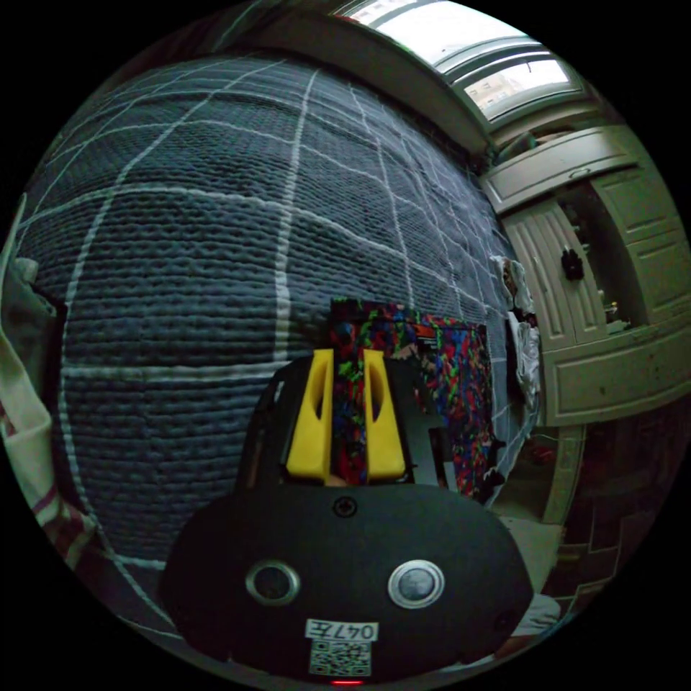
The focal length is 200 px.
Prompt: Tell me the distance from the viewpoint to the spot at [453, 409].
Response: 0.345 m.

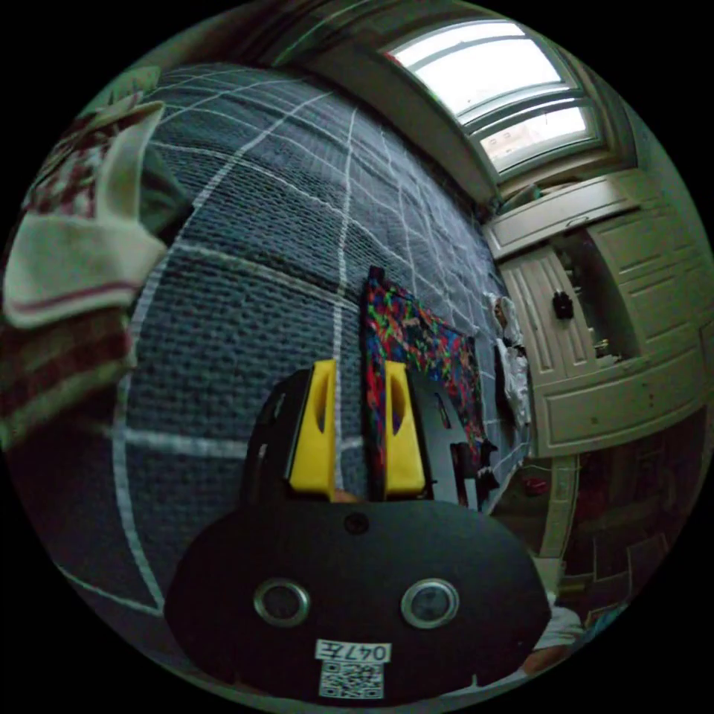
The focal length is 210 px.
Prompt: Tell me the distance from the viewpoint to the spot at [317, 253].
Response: 0.276 m.

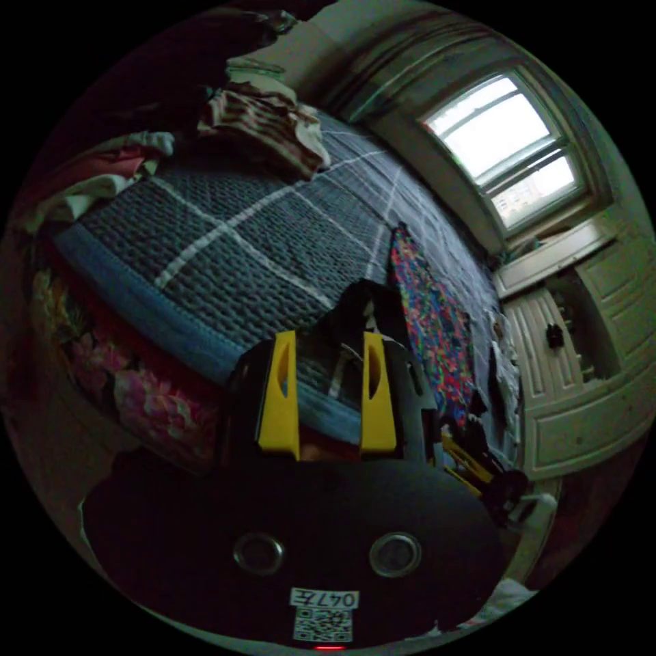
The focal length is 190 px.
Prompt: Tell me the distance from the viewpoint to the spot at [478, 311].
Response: 0.979 m.

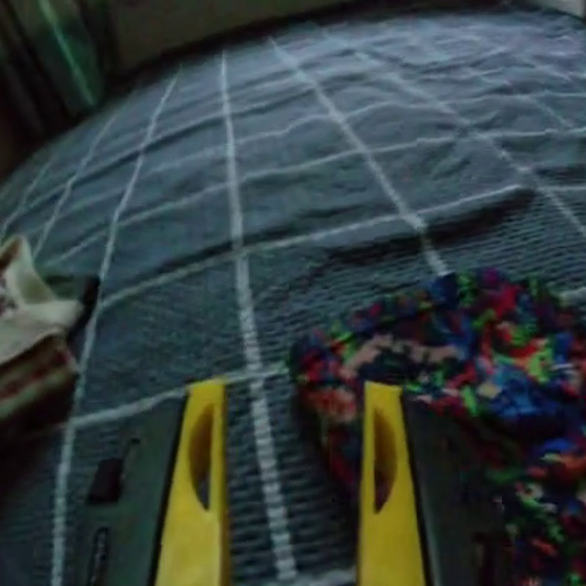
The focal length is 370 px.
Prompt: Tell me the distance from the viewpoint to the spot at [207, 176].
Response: 0.678 m.

